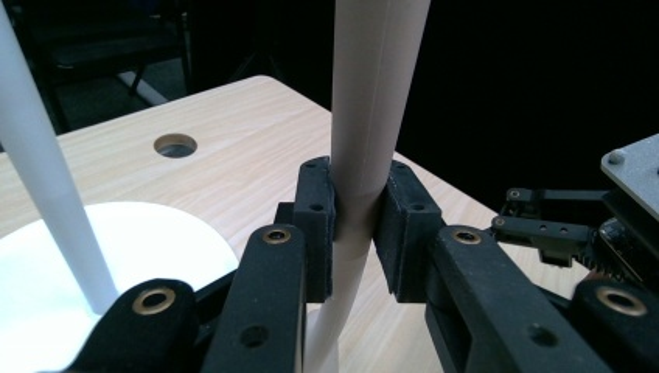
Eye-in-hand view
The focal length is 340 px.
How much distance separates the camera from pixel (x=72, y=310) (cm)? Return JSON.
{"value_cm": 25}
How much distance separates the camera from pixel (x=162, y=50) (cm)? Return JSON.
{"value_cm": 106}
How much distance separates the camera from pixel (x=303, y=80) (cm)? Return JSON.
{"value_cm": 143}
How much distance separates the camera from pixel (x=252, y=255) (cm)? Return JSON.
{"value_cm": 7}
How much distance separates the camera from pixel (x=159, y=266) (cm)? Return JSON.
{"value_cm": 29}
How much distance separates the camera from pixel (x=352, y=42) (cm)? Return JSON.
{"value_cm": 7}
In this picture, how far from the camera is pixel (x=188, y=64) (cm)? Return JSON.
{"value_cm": 120}
